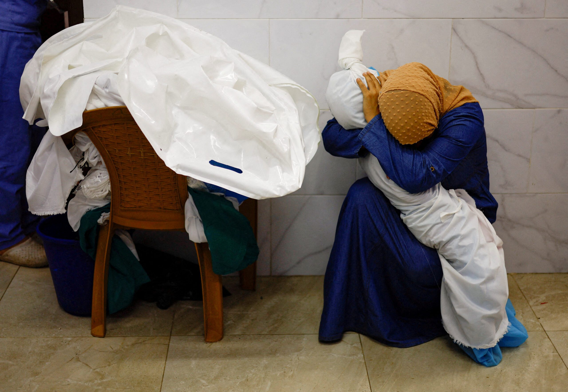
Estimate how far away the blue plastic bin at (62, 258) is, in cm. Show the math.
Endpoints: (56, 214), (88, 316)
True span ≈ 37.7 cm
Apparent span = √((88 − 56)² + (316 − 214)²) = 107 px
Focal length ≈ 520 px
Distance from the camera = focal length × true span / apparent span = 520 × 37.7 / 107 = 183.2 cm
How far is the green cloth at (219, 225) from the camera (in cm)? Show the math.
Endpoints: (200, 190), (226, 274)
True span ≈ 28.0 cm
Apparent span = √((226 − 200)² + (274 − 190)²) = 88 px
Distance from the camera = focal length × true span / apparent span = 520 × 28.0 / 88 = 165.5 cm
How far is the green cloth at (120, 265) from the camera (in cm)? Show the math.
Endpoints: (89, 210), (129, 304)
True span ≈ 35.9 cm
Apparent span = √((129 − 89)² + (304 − 210)²) = 102 px
Distance from the camera = focal length × true span / apparent span = 520 × 35.9 / 102 = 183.0 cm
